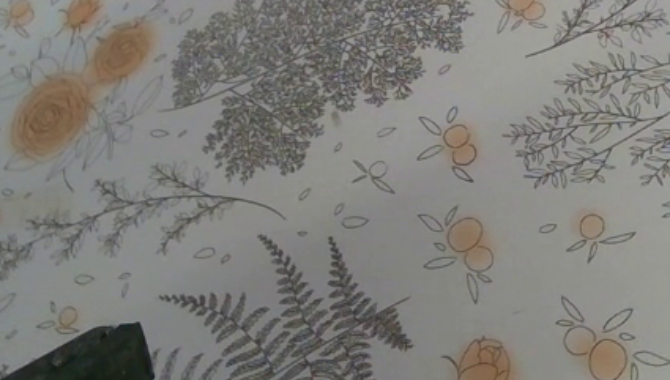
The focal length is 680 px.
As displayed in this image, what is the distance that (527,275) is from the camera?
8.70 inches

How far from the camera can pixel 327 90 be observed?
27.3cm

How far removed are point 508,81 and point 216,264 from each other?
127 mm

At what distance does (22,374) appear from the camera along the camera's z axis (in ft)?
0.283

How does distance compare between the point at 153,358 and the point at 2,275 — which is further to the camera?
the point at 2,275

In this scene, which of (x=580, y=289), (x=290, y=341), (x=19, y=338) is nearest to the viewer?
(x=580, y=289)

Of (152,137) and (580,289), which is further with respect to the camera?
(152,137)

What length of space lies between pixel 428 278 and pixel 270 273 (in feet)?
0.193

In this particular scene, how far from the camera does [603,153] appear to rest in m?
0.223

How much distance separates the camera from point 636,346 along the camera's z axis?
202mm

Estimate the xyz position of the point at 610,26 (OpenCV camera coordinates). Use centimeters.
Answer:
(10.2, -6.0, 23.6)

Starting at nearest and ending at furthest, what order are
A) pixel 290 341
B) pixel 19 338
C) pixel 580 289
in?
pixel 580 289 < pixel 290 341 < pixel 19 338

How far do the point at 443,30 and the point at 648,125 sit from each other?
3.45 inches

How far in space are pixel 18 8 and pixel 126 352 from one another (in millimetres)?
307

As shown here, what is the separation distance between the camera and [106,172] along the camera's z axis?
0.985 feet

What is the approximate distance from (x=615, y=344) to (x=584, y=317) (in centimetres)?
1.2

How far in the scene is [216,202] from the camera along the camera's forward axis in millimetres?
276

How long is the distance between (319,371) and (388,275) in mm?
39

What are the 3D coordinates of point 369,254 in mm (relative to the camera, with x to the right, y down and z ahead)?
(13, 22, 245)

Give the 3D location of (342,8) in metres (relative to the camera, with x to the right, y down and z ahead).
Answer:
(0.004, -0.076, 0.284)

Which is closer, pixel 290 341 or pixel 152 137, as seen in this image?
pixel 290 341

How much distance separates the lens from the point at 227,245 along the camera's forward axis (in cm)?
26.7

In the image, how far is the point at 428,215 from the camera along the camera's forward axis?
0.790ft
